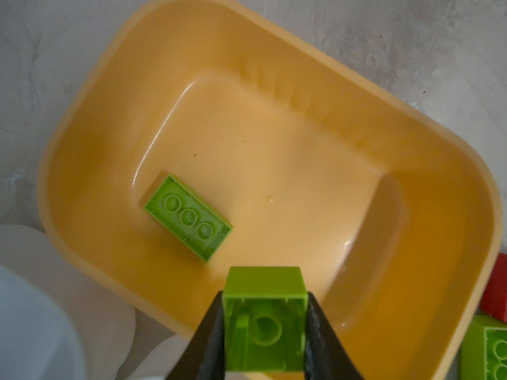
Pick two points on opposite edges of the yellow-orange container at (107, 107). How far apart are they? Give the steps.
Physical size ≈ 24.4 cm
Edges: (80, 91), (468, 324)
Size in pixels = √((468 − 80)² + (324 − 91)²) = 453 px
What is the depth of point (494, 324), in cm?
16.1
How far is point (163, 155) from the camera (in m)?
0.178
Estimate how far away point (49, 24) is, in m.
0.189
